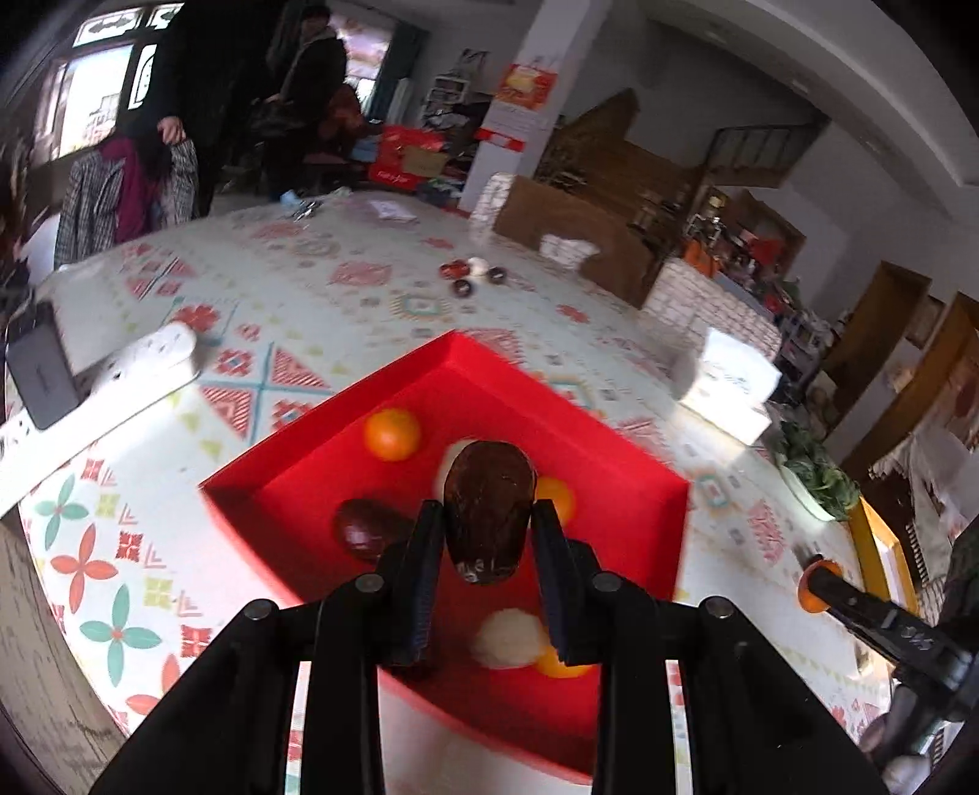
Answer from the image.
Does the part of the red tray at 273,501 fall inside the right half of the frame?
no
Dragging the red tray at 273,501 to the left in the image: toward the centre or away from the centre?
away from the centre
